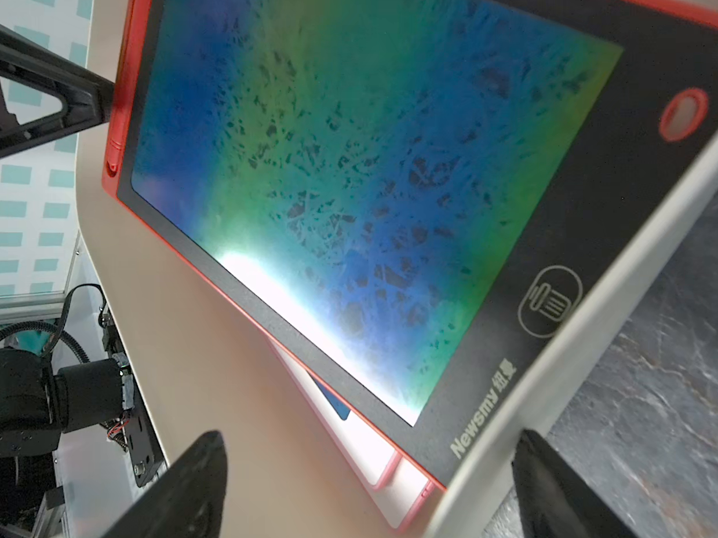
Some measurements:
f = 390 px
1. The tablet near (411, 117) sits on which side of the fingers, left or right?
right
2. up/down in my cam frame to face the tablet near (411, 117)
Up, in the camera frame.
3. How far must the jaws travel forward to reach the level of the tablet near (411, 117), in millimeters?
It's 56 millimetres.
